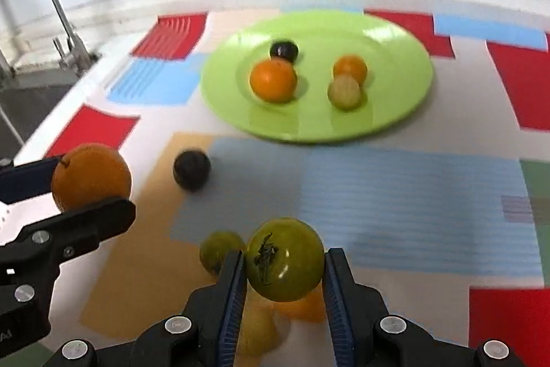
Which border of the frame, right or left, lies furthest from the orange located at x=91, y=172? Answer: right
If the picture were mirrored top-to-bottom, would the pale round fruit located at x=343, y=93 then sit nearer the bottom edge than the orange located at x=91, y=172? Answer: yes
After a vertical flip (top swapped with bottom), which half of the image would the orange located at x=91, y=172 be in, left or right? Answer: left
Would the orange located at x=91, y=172 lead if the faucet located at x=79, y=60 and the orange located at x=91, y=172 got reeled in toward the camera together? Answer: yes
With a dark bar growing down from the image's top, would the faucet stay uncovered longer than the yellow-green tomato located at x=283, y=265? Answer: no
If a scanner moves across this frame right to left, which of the faucet or the pale round fruit located at x=343, y=93 gets scanned earlier? Answer: the pale round fruit
